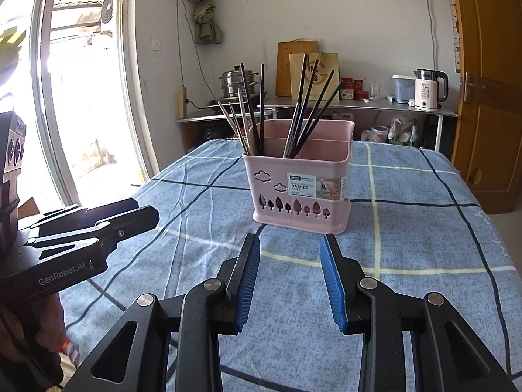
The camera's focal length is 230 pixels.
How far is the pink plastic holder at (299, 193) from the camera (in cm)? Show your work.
Real span ≈ 14.0 cm
Opposite edges: (247, 173), (348, 177)
Span in pixels = sqrt((348 - 247)^2 + (177 - 173)^2) = 101 px
Distance from the camera = focal length * real span / span in pixels = 230 * 14.0 / 101 = 31.9 cm
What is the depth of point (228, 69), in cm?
169.1
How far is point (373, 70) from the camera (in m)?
1.409
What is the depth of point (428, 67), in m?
1.263
